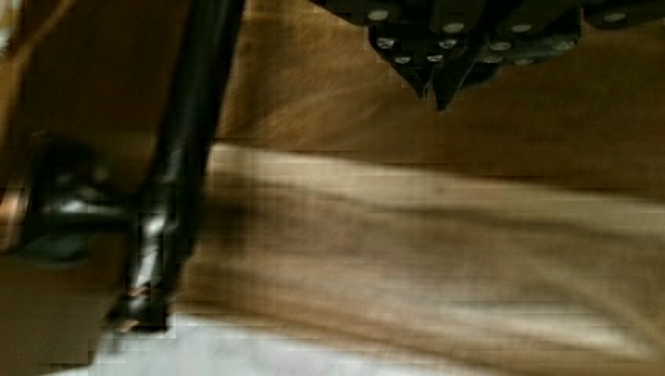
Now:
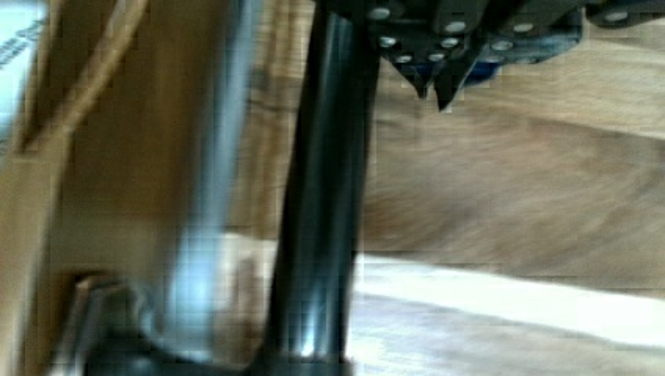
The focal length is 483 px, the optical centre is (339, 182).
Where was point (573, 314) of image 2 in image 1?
[341, 180]
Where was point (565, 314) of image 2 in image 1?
[335, 180]
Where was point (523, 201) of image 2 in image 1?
[315, 98]
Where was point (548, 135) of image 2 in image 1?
[343, 45]
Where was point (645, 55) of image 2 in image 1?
out of view
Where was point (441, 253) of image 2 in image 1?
[249, 138]
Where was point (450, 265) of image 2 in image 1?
[255, 147]
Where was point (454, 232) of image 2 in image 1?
[260, 123]
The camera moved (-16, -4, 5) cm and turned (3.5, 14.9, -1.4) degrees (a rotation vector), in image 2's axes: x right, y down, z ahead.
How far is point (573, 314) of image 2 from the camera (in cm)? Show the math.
Same point in image 1: (341, 180)
Lens distortion: small
Without the rotation = (341, 180) rotated by (-3.5, -14.9, 1.4) degrees = (212, 209)
Shift in x = 212 − 573 = -361 px
Pixels from centre = 212 − 339 = -127 px
Depth = (focal length × move right − pixels from centre × move ahead) ÷ shift = (483 × (-16) − (-127) × 5) ÷ (-361) = (-7728 − (-635)) ÷ (-361) = -7093 ÷ (-361) = 19.6 cm
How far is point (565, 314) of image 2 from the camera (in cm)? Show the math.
Same point in image 1: (335, 180)
Lens distortion: small
Without the rotation = (335, 180) rotated by (-3.5, -14.9, 1.4) degrees = (206, 208)
Shift in x = 206 − 565 = -359 px
Pixels from centre = 206 − 339 = -133 px
Depth = (focal length × move right − pixels from centre × move ahead) ÷ shift = (483 × (-16) − (-133) × 5) ÷ (-359) = (-7728 − (-665)) ÷ (-359) = -7063 ÷ (-359) = 19.7 cm
